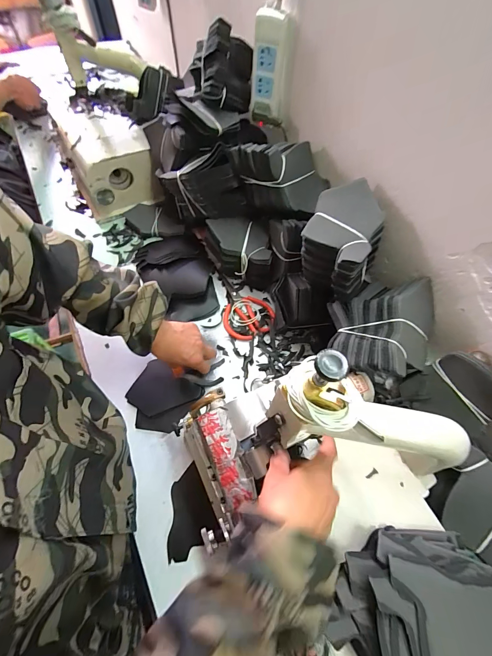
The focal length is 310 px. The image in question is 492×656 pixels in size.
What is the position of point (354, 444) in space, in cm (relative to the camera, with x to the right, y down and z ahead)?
(14.1, 15.1, 39.5)

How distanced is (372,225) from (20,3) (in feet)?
8.501

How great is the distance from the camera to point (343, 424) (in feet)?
0.801

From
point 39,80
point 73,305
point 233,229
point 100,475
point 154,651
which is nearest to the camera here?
point 154,651

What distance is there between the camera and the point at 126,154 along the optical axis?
70.0cm

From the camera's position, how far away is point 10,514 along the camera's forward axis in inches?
8.49

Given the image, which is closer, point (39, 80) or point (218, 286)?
point (218, 286)

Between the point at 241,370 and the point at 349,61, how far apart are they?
1.930 ft

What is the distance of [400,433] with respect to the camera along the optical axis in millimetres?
297

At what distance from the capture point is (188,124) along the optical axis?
0.590m

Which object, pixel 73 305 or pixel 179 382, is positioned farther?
pixel 179 382

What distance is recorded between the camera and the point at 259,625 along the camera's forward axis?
0.216m

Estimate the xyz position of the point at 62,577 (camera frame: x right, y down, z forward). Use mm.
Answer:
(-158, 214, 263)

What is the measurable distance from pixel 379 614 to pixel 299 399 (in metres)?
0.220

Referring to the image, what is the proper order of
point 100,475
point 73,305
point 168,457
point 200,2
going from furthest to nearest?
point 200,2 → point 168,457 → point 73,305 → point 100,475

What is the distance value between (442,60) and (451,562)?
692mm

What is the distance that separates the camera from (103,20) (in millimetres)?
1840

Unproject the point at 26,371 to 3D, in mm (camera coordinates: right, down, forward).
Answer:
(-212, 43, 296)

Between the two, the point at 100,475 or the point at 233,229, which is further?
the point at 233,229

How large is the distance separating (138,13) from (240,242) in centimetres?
108.2

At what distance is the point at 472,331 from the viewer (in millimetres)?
442

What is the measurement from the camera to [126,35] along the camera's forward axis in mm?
1253

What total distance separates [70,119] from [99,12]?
56.41 inches
